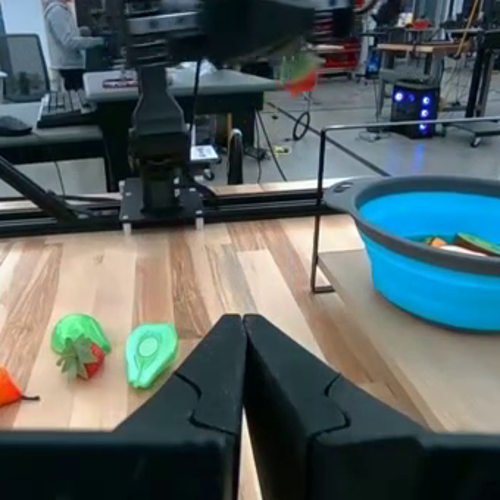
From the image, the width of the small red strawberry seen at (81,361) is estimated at 0.04 meters.
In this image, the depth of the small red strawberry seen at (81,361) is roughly 0.41 meters.
